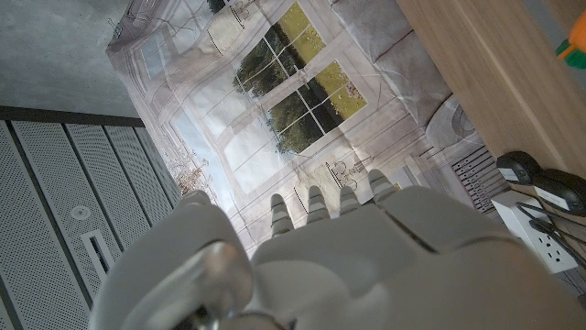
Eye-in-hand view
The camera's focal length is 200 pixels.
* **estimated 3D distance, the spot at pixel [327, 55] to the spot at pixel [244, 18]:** 28.8 centimetres.
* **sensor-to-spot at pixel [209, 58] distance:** 66.7 centimetres.
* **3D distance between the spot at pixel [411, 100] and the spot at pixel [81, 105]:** 173.8 centimetres.
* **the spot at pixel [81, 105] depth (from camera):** 124.1 centimetres.
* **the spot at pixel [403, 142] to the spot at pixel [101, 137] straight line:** 167.5 centimetres.
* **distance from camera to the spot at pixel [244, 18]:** 62.0 centimetres.
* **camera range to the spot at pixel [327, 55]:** 54.5 centimetres.
